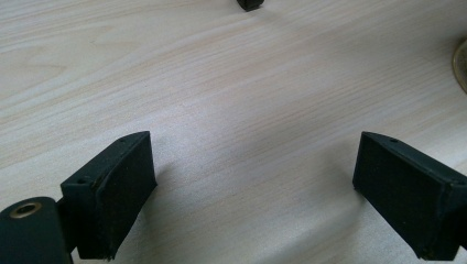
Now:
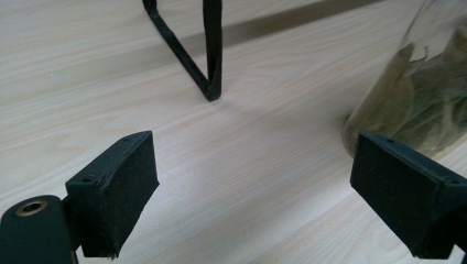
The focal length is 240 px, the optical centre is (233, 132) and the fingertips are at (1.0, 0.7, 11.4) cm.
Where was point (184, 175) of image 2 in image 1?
[207, 109]
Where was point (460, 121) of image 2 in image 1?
out of view
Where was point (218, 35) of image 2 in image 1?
out of view
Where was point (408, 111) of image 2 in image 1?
out of view
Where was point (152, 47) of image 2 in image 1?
out of view
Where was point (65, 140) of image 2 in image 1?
[40, 54]
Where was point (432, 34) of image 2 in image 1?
out of view
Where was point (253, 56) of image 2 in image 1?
out of view
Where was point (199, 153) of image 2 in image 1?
[231, 80]
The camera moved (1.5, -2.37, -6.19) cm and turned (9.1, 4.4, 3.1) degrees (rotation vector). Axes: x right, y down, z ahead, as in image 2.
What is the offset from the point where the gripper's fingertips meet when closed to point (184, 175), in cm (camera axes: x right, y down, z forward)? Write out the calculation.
Same point in image 1: (207, 109)
Lens distortion: small
With the camera's turn undone = (207, 109) rotated by (-9.1, -4.4, -3.1) degrees = (188, 149)
Disparity in y = 149 − 175 = -26 px
Pixels from centre = 149 − 132 = 17 px
Depth = (focal length × move down − pixels from centre × move ahead) ÷ disparity = (240 × (-2.37) − 17 × (-6.19)) ÷ (-26) = (-568.8 − (-105.23)) ÷ (-26) = -463.57 ÷ (-26) = 17.8 cm
Right of the camera = (x − centre x) × depth ÷ focal length = (184 − 233) × 17.8 ÷ 240 = -3.6 cm
Down from the camera = (y − centre y) × depth ÷ focal length = (175 − 132) × 17.8 ÷ 240 = 3.2 cm
Offset = (right, down, depth) − fingertips = (-3.6, 3.2, 17.8) − (1.0, 0.7, 11.4) = (-4.6, 2.5, 6.4) cm
Would the fingertips close on that exact spot? no
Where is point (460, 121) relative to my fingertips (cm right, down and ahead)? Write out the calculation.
Same point in image 1: out of view, so can't triangulate
Depth ≈ 12.9 cm
Right of the camera = (x − centre x) × depth ÷ focal length = (460 − 233) × 12.9 ÷ 240 = 12.2 cm
Down from the camera = (y − centre y) × depth ÷ focal length = (121 − 132) × 12.9 ÷ 240 = -0.6 cm
Offset = (right, down, depth) − fingertips = (12.2, -0.6, 12.9) − (1.0, 0.7, 11.4) = (11.2, -1.3, 1.5) cm
Would the fingertips close on that exact spot? no
